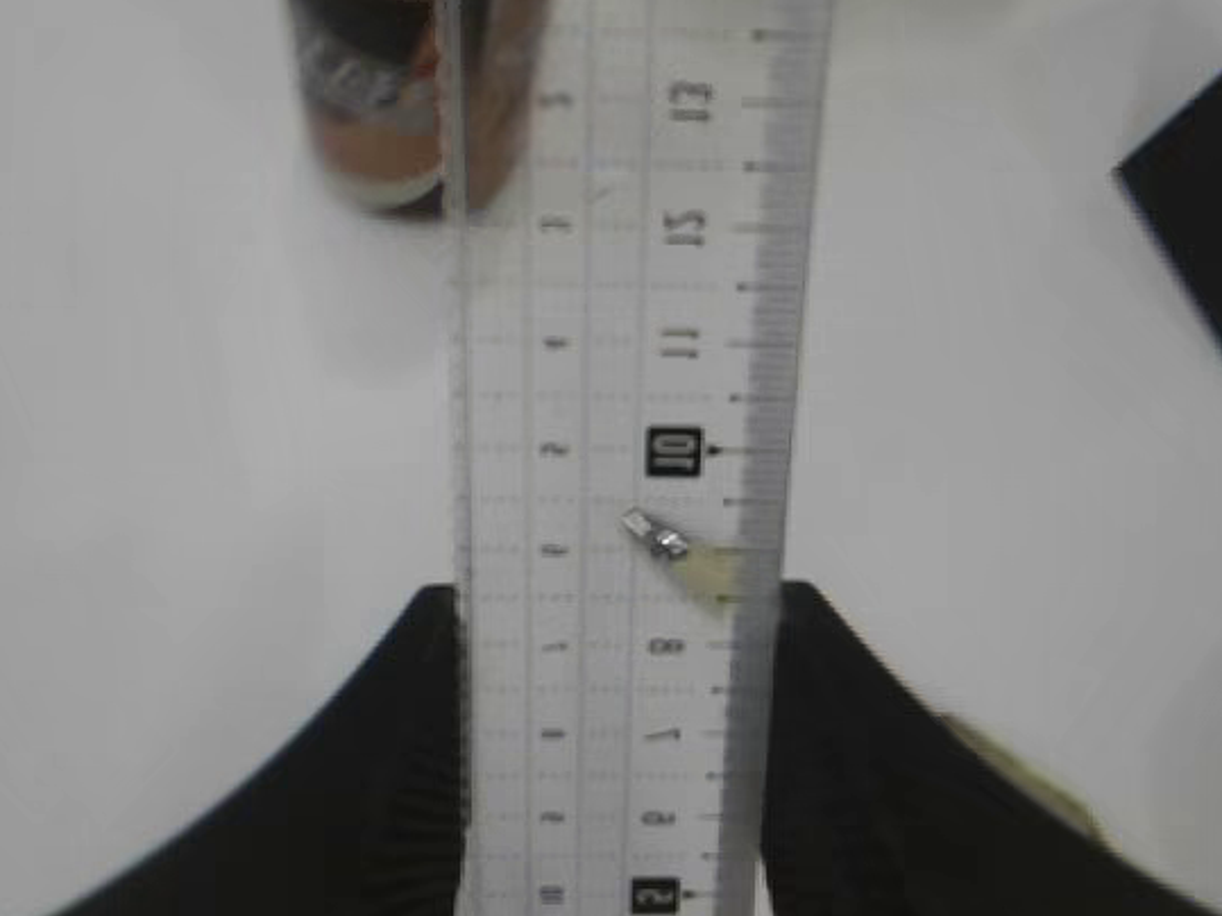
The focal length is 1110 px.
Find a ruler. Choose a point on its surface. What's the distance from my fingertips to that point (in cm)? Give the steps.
Where the fingertips would meet: pixel (608, 616), depth: about 12.1 cm
Ruler: pixel (638, 336), depth: about 9.5 cm
Ahead = object depth - fingertip depth = 9.5 - 12.1 = -2.6 cm
Right of the fingertips: about 0.3 cm
Down from the fingertips: about -2.9 cm
Total distance = sqrt(ahead^2 + right^2 + down^2) = sqrt((-2.6)^2 + 0.3^2 + (-2.9)^2) = 3.9 cm
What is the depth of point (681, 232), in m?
0.093
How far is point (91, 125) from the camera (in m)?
0.299
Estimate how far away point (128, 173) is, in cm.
29.6
